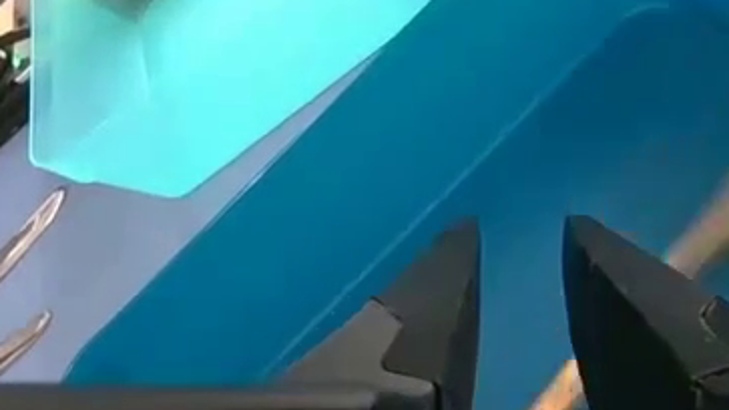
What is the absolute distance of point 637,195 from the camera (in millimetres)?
205

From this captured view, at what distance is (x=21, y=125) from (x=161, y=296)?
1.017 ft

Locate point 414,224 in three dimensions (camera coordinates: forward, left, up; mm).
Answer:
(255, -20, -7)

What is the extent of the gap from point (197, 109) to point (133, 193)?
0.09 m

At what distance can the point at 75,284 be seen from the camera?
37.2 cm

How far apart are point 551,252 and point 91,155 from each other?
209 millimetres

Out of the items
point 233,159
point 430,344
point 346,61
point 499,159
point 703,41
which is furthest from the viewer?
point 233,159

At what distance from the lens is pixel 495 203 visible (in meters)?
0.24

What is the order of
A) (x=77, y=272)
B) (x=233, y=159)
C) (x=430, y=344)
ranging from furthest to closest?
1. (x=77, y=272)
2. (x=233, y=159)
3. (x=430, y=344)

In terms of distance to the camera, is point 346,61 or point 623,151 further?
point 346,61

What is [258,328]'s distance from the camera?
25.8cm

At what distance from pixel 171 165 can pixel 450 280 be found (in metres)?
0.27

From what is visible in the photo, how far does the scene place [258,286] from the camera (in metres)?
0.24

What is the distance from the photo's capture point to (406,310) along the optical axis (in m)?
0.07

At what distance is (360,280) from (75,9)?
25.1 cm

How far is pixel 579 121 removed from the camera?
22.8cm

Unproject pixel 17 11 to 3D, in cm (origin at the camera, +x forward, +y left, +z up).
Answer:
(48.8, 24.0, 13.7)

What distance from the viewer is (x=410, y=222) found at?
0.834ft

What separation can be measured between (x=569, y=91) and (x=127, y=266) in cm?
23.7

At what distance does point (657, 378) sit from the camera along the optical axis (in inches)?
2.68

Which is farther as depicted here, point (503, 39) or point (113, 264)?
point (113, 264)

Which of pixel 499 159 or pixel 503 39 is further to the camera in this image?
pixel 499 159

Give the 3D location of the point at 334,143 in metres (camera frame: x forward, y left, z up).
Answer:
(0.218, 0.009, 0.020)
